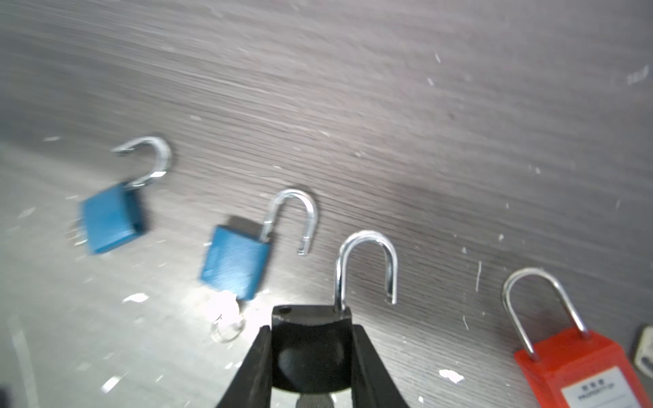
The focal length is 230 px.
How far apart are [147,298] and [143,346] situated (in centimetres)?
3.2

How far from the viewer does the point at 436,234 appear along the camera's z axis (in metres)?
0.139

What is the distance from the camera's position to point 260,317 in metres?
0.150

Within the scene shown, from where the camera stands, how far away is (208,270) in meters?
0.142

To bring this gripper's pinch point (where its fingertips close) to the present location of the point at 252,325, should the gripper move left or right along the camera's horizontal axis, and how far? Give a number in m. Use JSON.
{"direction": "left", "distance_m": 0.038}

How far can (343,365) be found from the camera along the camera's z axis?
0.077m

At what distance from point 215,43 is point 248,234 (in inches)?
5.05

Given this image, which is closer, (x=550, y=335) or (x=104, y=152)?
(x=550, y=335)

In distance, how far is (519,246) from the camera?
0.133m

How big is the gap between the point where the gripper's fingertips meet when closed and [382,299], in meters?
0.065

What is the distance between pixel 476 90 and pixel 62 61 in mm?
299

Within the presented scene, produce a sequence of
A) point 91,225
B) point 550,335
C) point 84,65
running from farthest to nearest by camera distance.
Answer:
point 84,65 → point 91,225 → point 550,335

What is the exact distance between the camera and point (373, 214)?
144mm

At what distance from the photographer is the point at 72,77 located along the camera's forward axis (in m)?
0.176

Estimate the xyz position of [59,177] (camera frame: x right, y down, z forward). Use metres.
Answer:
(-0.193, -0.021, 0.175)

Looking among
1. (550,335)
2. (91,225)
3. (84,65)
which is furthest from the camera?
(84,65)

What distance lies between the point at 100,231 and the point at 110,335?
0.240 feet

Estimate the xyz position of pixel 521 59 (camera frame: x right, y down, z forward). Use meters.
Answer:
(0.125, -0.082, 0.136)

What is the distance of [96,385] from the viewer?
0.165 meters

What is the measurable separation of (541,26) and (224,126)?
0.203 metres

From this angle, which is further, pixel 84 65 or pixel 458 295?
pixel 84 65

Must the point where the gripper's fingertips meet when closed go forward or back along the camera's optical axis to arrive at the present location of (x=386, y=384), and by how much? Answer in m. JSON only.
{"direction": "back", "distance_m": 0.031}

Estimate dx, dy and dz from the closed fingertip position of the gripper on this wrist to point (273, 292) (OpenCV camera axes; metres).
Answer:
(-0.024, 0.002, 0.056)

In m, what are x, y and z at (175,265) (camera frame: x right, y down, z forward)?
(-0.095, 0.039, 0.160)

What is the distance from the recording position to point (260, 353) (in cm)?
7.6

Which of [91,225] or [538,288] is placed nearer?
[538,288]

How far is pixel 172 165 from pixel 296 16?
12.8 centimetres
